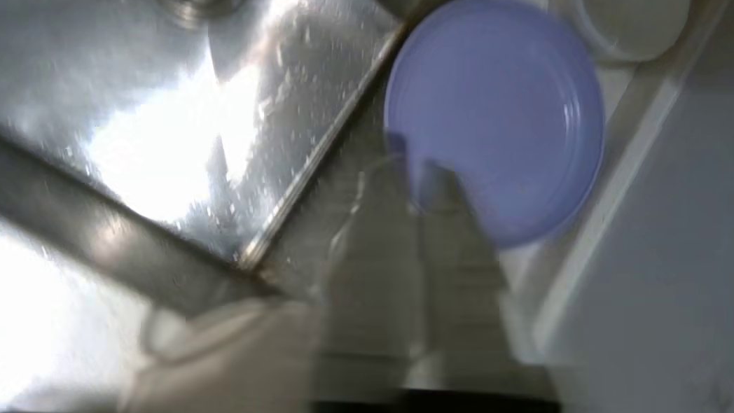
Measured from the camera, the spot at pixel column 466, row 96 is 362 millimeters away.
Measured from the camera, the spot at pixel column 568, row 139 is 373 millimeters away.
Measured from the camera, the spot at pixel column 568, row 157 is 372 millimeters away.
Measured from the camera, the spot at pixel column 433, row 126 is 361 millimeters away.
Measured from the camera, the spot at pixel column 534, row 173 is 371 millimeters away.
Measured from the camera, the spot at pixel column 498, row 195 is 367 millimeters away.
